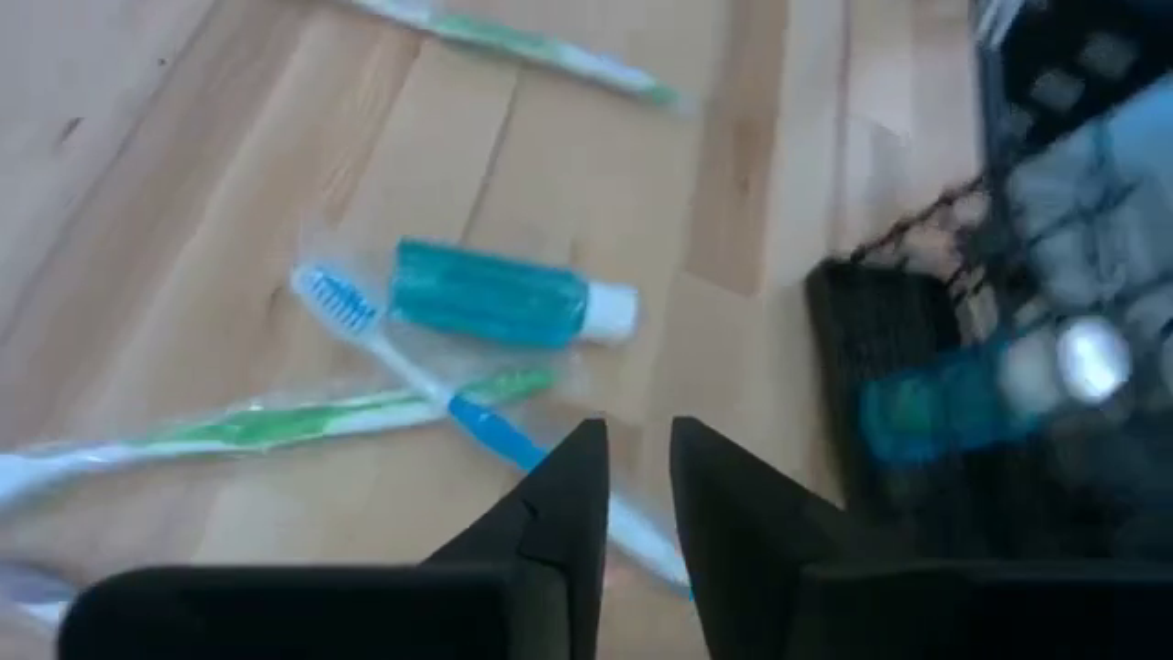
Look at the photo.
For the blue bottle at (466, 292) versus the white cap at (613, 299), the bigger one in real life is the blue bottle.
Seen from the camera, the offset of the white cap at (613, 299) from the blue bottle at (466, 292) is 5.2 centimeters to the right, 0.2 centimeters down and 1.5 centimeters forward.
